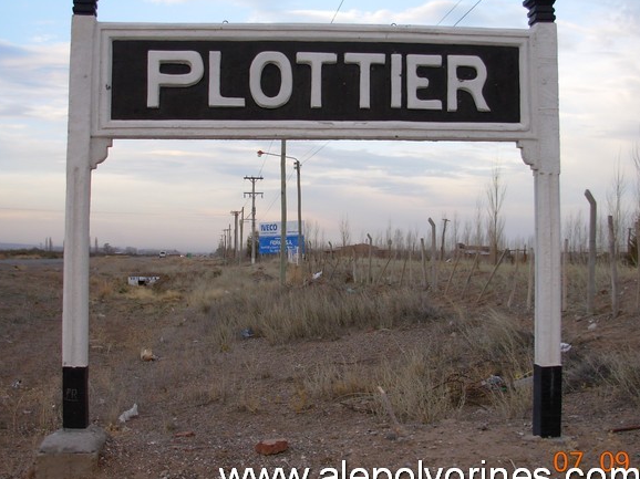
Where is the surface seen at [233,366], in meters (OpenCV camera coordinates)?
(-1.40, 2.05, 11.24)

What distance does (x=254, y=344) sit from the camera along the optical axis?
1355 cm

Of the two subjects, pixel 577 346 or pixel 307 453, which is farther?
pixel 577 346

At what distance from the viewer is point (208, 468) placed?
4.52 metres

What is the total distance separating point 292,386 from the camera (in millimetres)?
9152

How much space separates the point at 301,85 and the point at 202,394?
16.7ft

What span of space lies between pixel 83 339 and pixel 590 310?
379 inches

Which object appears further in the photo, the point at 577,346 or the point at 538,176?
the point at 577,346

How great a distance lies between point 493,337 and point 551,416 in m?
4.67

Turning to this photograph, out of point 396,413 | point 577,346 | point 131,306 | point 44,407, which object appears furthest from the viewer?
point 131,306

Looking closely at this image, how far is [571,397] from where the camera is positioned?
21.2 feet

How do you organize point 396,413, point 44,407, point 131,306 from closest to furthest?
point 396,413
point 44,407
point 131,306

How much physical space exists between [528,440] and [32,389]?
7.52 m

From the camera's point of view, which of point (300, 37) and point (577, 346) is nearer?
point (300, 37)

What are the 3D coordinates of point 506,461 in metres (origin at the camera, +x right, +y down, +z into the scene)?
(1.20, 1.43, 4.44)

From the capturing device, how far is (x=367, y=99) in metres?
5.00

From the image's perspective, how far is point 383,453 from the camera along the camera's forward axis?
15.6ft

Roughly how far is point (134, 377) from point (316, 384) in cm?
414

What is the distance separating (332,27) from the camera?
5006 millimetres

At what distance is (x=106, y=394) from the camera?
963cm

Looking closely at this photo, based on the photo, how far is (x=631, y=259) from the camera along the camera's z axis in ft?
73.2

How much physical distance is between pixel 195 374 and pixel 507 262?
22772mm

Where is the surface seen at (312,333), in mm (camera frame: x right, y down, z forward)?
(-137, 1804, 13319)
